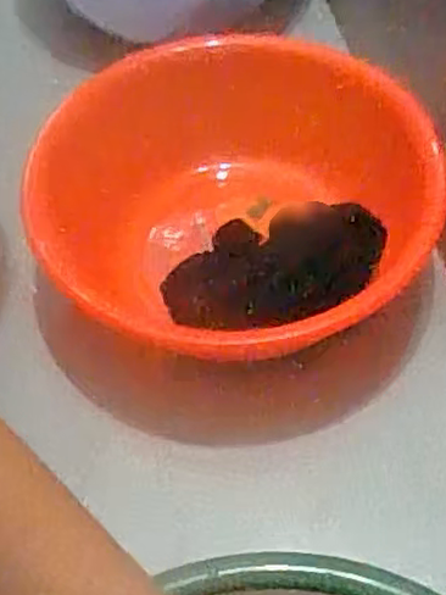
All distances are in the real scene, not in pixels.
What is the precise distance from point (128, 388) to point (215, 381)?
0.08 metres

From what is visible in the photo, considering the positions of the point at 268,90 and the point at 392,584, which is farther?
the point at 268,90

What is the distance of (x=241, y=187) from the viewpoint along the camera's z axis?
2.729 feet

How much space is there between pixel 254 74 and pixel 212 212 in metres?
0.15

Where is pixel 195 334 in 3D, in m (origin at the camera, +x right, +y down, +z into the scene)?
(-0.020, 0.027, 0.589)

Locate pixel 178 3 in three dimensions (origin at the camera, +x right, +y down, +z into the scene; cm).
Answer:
(-4.7, -30.9, 88.0)

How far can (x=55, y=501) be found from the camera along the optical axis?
1.184 ft

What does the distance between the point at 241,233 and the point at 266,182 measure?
15.4 cm

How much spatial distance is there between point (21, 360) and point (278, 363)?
22.4 cm

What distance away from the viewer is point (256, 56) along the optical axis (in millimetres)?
764

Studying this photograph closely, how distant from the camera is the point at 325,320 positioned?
596 millimetres

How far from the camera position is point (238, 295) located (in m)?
0.69

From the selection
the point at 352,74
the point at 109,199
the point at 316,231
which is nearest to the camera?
the point at 316,231

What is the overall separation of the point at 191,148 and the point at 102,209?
11.0 cm

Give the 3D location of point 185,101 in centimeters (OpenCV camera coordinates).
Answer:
(-3.5, -18.7, 79.3)

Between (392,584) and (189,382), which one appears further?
(189,382)

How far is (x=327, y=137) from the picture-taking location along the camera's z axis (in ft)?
2.58

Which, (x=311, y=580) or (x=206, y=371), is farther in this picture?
(x=206, y=371)

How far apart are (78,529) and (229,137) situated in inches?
20.62

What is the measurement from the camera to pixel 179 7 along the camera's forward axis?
2.912ft

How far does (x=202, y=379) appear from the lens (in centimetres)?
73.2

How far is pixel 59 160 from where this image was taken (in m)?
0.82

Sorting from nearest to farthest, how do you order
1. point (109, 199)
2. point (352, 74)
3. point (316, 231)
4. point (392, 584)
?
point (392, 584), point (316, 231), point (352, 74), point (109, 199)
